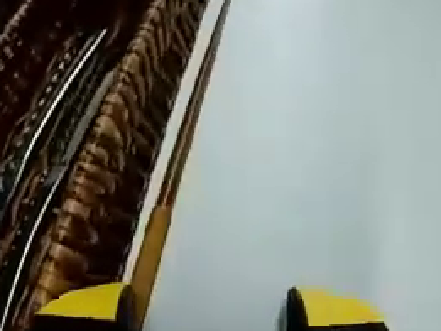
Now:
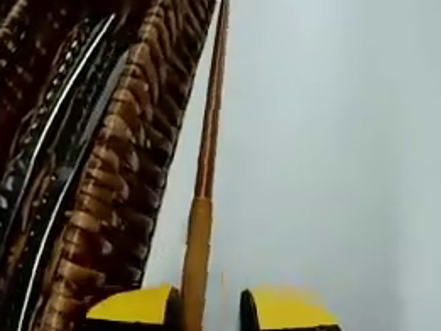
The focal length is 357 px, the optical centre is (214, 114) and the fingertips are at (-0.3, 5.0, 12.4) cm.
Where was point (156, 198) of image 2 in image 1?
[139, 200]
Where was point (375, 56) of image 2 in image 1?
[352, 75]
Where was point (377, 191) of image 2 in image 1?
[349, 200]
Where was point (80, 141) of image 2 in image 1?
[69, 145]
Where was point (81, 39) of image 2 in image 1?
[74, 51]
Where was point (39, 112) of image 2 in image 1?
[32, 117]
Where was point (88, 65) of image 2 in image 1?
[80, 74]
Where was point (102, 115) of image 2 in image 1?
[93, 117]
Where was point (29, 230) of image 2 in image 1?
[17, 228]
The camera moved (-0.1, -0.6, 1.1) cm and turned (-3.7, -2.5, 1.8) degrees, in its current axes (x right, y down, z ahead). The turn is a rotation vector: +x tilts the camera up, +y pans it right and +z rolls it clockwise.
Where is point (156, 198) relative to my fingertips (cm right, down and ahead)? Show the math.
Match in image 1: (139, 200)
Lens distortion: small
Corrected for the turn = (139, 200) rotated by (3.7, 2.5, -1.8) degrees = (158, 177)
Disparity in y = 177 - 198 = -21 px
Pixels from centre = 177 - 114 = 63 px
Depth = (focal length * move down - pixels from centre * move ahead) / disparity = (357 * (-0.6) - 63 * 1.1) / (-21) = (-214.2 - 69.3) / (-21) = -283.5 / (-21) = 13.5 cm
Right of the camera: about -2.3 cm
Down from the camera: about 3.3 cm
From the fingertips = (right, down, depth) - fingertips = (-2.3, 3.3, 13.5) - (-0.3, 5.0, 12.4) = (-2.0, -1.7, 1.1) cm
If I closed now, would that point be between the fingertips? maybe
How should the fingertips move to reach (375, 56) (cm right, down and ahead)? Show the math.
Match in image 1: (352, 75)
Lens distortion: too large to triangulate
Estimated depth: about 16.8 cm
Right of the camera: about 8.3 cm
Down from the camera: about -3.0 cm
From the fingertips = (right, down, depth) - fingertips = (8.3, -3.0, 16.8) - (-0.3, 5.0, 12.4) = (8.6, -8.0, 4.4) cm
If I closed now, would that point be between the fingertips? no
